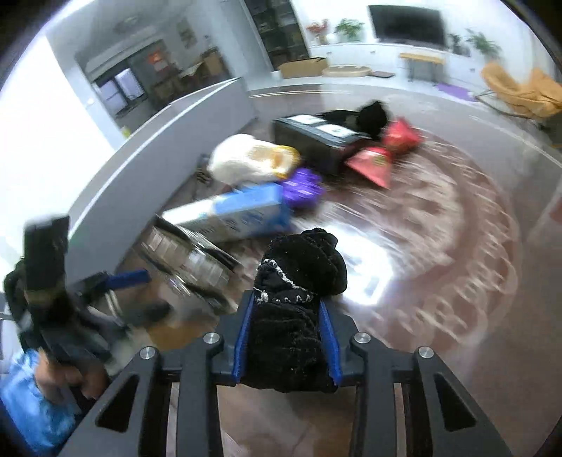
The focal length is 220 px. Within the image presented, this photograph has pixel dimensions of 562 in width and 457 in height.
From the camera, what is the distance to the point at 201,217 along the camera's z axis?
0.193 m

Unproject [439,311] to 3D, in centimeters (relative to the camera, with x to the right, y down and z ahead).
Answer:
(12.1, 5.5, 13.3)

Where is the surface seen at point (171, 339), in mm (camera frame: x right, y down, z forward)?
(-110, 94, 177)

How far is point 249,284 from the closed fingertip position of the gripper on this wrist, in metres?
0.069

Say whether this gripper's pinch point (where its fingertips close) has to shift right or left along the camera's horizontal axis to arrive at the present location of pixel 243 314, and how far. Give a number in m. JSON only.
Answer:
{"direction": "left", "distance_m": 0.020}

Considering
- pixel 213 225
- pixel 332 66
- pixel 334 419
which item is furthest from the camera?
pixel 332 66

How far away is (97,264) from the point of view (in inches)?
8.94

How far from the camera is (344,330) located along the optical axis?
83 mm

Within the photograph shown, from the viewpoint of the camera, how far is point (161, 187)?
11.30 inches

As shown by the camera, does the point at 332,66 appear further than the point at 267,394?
Yes

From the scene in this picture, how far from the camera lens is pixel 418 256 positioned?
0.536 ft

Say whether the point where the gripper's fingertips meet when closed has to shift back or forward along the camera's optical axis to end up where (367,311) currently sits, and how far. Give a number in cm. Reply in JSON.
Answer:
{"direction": "forward", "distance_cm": 2.5}

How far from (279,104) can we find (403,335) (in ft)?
1.657

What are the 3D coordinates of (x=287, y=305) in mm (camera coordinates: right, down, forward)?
(1, 32, 106)

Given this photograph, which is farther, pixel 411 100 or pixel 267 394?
pixel 411 100

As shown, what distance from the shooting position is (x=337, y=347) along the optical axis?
73 millimetres

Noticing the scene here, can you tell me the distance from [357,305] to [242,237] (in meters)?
0.126

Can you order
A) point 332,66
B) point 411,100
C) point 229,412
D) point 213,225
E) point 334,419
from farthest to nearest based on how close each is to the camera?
point 332,66 > point 411,100 > point 213,225 > point 229,412 > point 334,419

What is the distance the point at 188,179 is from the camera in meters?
0.326

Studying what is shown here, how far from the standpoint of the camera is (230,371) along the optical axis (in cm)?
6.1

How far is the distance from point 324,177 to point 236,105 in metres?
0.251

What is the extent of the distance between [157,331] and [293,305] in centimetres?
16.9

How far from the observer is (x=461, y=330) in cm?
11.7

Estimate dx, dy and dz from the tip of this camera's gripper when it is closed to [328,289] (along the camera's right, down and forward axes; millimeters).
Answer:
(24, -10, -11)

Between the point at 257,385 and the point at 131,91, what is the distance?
15.187 ft

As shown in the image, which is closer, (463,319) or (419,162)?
(463,319)

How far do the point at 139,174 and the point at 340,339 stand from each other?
31.3 centimetres
